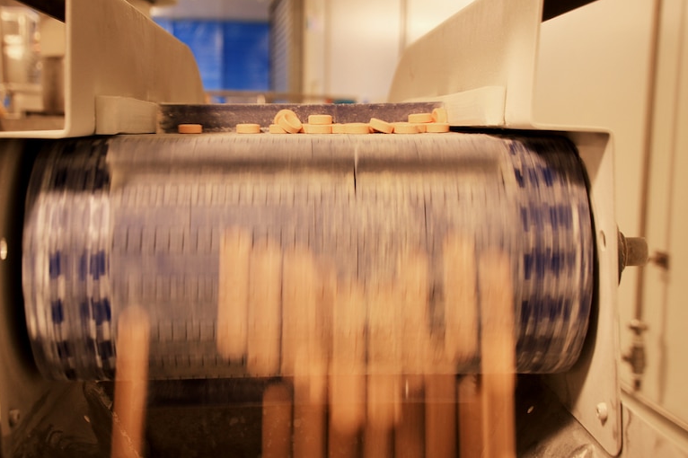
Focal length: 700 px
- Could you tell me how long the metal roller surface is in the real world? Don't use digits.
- forty-two centimetres
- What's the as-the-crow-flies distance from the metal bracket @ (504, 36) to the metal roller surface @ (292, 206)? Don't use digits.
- twenty-four centimetres
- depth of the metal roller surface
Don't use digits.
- fifty-three centimetres
